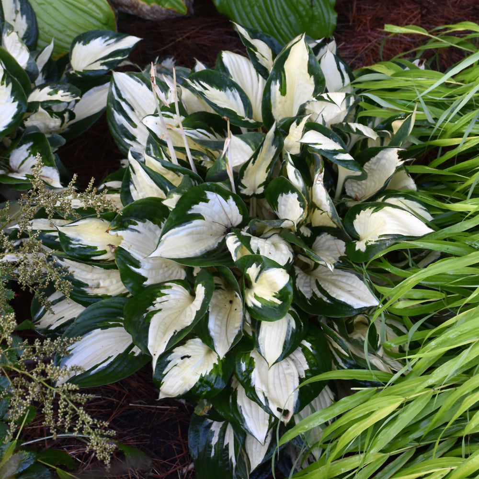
[request] Give your best guess for how wide the hosta clump at (239,241) is.
a: 27.8 in
b: 46.7 in
[reply] a
[request] Okay, and how long is the variegated hosta leaf at (200,224)?
a: 2.3 in
b: 8.7 in
c: 3.6 in
d: 5.6 in
[reply] d
